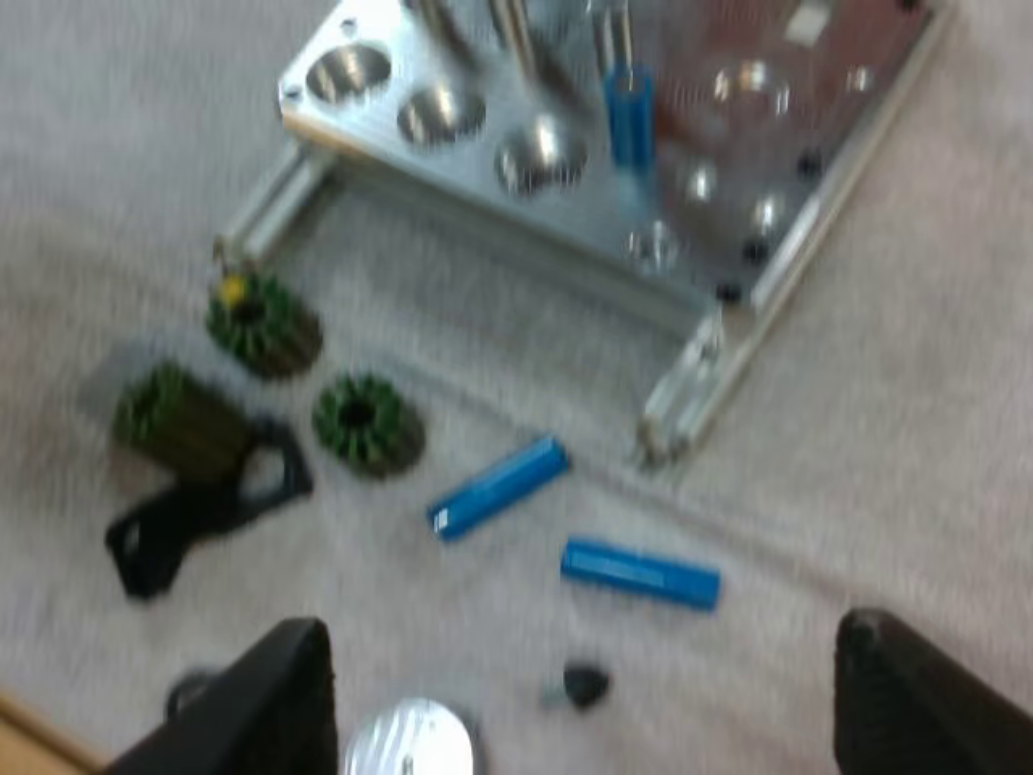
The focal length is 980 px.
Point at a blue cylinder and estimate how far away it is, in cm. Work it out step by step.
Pixel: (630, 84)
Opposite edges: (608, 118), (652, 117)
Apparent size = √((652 - 608)² + (118 - 117)²) = 44 px
True size ≈ 1.7 cm
Depth = focal length · true size / apparent size = 980 · 1.7 / 44 = 37.9 cm
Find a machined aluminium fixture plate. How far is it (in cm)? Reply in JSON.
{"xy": [475, 121], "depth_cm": 43.8}
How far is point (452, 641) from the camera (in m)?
0.416
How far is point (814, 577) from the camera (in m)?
0.405
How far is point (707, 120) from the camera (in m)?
0.422
